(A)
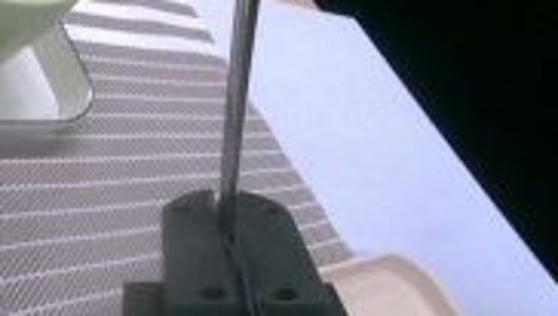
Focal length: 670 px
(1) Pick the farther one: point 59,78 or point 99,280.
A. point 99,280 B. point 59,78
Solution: B
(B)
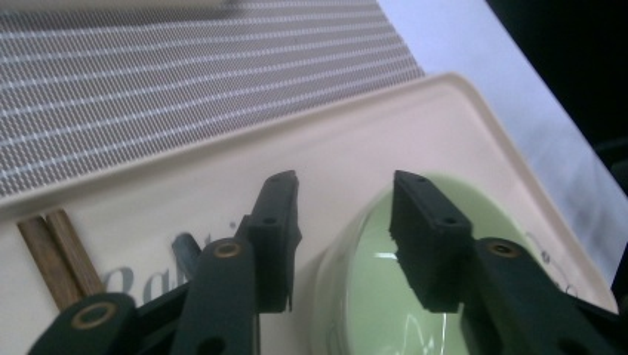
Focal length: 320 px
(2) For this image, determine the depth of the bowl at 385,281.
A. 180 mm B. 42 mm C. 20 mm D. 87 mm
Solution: A
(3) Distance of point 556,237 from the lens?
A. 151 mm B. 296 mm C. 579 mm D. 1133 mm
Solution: B
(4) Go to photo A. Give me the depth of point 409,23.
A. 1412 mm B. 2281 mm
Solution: A
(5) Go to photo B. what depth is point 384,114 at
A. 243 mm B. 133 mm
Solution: A
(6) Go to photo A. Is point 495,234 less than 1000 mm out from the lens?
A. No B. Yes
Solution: B
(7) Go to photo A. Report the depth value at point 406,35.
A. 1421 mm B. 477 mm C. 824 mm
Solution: A
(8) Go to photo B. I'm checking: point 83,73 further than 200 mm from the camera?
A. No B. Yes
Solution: A
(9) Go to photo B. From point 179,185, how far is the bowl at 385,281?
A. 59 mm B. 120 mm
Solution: B
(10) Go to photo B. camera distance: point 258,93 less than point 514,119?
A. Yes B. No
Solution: A
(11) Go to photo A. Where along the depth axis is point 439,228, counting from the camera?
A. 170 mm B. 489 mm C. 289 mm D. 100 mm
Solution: B
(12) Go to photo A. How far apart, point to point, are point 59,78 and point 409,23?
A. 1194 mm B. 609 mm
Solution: A
